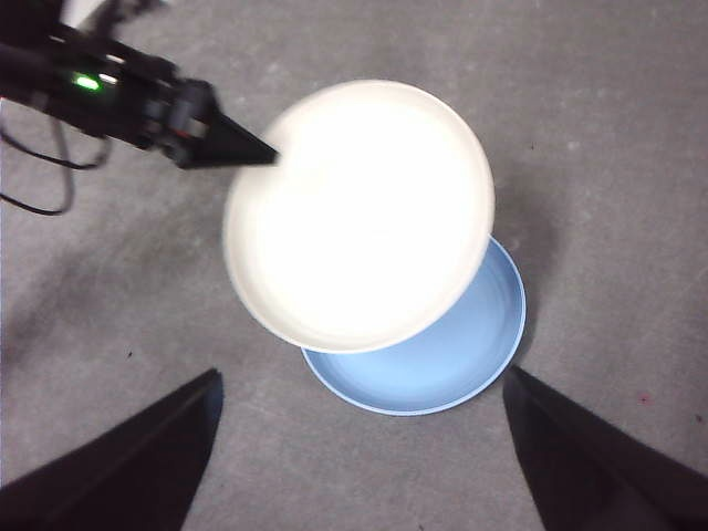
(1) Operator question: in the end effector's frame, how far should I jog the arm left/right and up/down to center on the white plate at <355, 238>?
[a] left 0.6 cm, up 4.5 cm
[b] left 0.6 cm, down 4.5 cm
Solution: [b] left 0.6 cm, down 4.5 cm
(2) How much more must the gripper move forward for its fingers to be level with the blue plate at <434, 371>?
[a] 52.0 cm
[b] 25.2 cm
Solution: [b] 25.2 cm
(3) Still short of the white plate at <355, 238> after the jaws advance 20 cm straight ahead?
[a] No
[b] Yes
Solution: [b] Yes
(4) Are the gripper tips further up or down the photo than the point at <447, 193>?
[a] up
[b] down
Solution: [b] down
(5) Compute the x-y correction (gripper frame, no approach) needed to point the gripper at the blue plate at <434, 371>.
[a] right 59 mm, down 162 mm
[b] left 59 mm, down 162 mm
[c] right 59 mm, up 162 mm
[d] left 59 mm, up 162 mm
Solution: [a] right 59 mm, down 162 mm
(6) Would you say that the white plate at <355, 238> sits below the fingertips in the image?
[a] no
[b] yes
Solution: [a] no
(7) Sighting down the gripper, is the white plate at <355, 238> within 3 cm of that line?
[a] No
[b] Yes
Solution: [a] No
